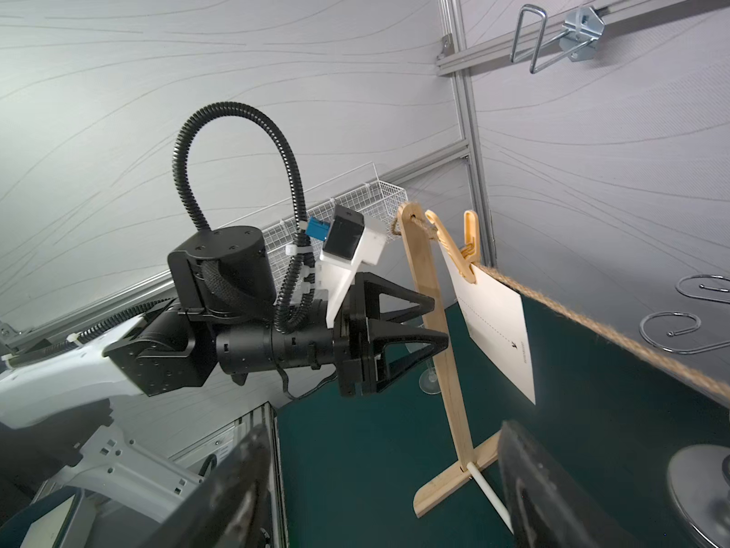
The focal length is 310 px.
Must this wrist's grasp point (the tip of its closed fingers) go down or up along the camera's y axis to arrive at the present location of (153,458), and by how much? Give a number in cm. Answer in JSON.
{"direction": "down", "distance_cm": 19.1}

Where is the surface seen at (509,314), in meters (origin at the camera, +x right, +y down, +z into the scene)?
(0.114, 0.029, 0.235)

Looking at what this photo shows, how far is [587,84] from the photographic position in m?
0.461

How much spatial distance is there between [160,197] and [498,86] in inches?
27.39

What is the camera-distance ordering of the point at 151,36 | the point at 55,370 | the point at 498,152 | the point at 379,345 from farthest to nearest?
the point at 498,152 → the point at 151,36 → the point at 55,370 → the point at 379,345

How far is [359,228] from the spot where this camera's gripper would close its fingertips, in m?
0.167

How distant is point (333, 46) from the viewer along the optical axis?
0.595 metres

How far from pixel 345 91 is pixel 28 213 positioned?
1.901 ft

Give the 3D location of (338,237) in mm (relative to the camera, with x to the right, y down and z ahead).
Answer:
(-19, -27, 245)

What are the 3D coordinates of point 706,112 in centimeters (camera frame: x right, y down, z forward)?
(42.3, -18.7, 35.2)

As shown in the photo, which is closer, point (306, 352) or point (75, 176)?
point (306, 352)

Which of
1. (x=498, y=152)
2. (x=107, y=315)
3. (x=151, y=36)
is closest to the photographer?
(x=151, y=36)

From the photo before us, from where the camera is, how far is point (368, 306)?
0.996ft

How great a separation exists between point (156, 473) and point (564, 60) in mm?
846

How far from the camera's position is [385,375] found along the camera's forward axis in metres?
0.280

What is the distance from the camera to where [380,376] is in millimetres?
277

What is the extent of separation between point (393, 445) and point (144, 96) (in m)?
0.743

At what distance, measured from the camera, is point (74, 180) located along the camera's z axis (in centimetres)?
53.7

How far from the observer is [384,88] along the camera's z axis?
25.68 inches

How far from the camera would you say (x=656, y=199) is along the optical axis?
444 mm

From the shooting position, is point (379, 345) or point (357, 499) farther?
point (357, 499)

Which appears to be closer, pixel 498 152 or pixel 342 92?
pixel 342 92

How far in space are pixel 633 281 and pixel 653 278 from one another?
0.035 meters

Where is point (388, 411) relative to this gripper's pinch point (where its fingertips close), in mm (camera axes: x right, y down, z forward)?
(51, 237, 597)

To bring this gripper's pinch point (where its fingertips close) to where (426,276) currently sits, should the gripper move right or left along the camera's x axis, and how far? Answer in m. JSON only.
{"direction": "right", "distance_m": 0.065}

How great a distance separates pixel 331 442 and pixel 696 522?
1.922 ft

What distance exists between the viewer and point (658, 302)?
1.667 feet
